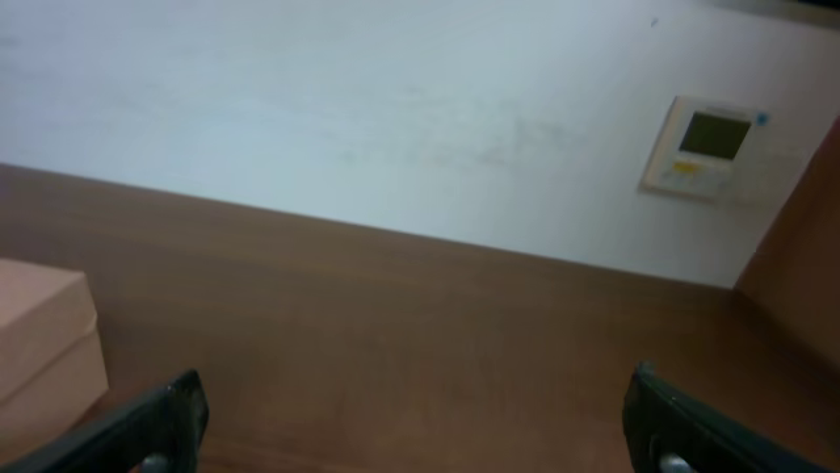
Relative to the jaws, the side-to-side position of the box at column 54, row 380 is 216 millimetres left.
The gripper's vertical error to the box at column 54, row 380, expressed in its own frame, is 111 millimetres down.
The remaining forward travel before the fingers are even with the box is 119 millimetres.
